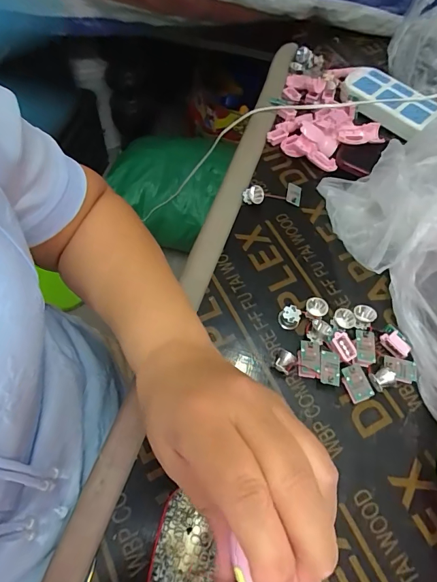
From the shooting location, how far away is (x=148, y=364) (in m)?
0.26

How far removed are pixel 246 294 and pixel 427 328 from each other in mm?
201

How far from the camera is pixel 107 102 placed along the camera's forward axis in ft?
4.00

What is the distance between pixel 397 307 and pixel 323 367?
0.376 feet

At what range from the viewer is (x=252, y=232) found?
0.48 meters

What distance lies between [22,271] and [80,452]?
18.9 centimetres

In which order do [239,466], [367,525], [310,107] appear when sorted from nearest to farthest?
[239,466]
[367,525]
[310,107]

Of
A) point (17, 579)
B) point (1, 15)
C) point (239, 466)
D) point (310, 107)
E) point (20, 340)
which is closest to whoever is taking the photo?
point (239, 466)

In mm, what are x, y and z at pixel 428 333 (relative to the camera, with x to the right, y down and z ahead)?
(228, 46, 428)

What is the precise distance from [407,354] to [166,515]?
28.0cm

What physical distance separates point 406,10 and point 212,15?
329 millimetres

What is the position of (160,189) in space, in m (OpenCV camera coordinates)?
(-0.162, -0.288, 1.073)

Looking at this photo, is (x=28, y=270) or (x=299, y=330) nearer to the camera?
(x=28, y=270)

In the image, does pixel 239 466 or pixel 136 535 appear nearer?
pixel 239 466

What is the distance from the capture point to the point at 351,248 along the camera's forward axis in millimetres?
452

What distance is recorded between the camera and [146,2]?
699mm

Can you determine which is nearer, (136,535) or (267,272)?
(136,535)

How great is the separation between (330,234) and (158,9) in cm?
57.5

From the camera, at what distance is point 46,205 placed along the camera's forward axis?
292 mm

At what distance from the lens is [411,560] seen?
1.118ft

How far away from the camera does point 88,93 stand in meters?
1.19

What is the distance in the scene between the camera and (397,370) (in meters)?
0.40

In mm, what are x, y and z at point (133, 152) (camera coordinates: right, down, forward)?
(-246, -399, 1089)
